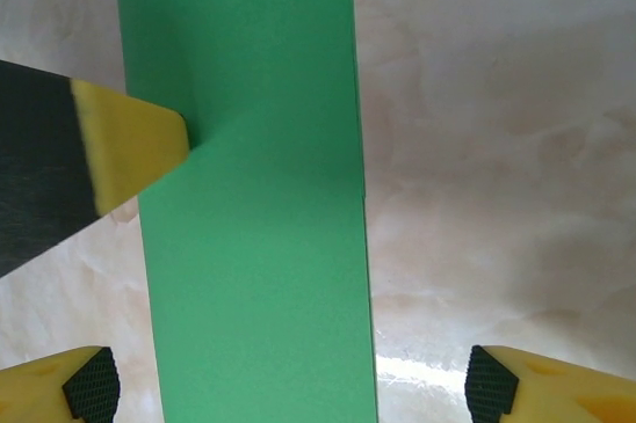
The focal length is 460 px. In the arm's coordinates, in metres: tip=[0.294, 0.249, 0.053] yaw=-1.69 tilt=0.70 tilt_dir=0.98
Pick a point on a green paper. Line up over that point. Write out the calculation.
Green paper: at (237, 20)
Spot straight below the gripper: (384, 303)
Offset right in the image: about -0.051 m
Offset up in the image: about 0.082 m
Image right, in the arm's axes = (cos(yaw), sin(yaw)) = (cos(-1.69), sin(-1.69)) = (-0.119, -0.993)
Image up, in the arm's axes = (-sin(yaw), cos(yaw)) = (0.993, -0.119)
Move = offset right * image right + offset up * image up = -0.051 * (-0.119, -0.993) + 0.082 * (0.993, -0.119) = (0.087, 0.041) m
Goal = tip + move = (0.294, 0.249) + (0.087, 0.041) = (0.381, 0.290) m
Distance to move = sqrt(0.087^2 + 0.041^2) = 0.096 m
Lined up before the move (within 0.02 m)? 0.096 >= 0.02, so no
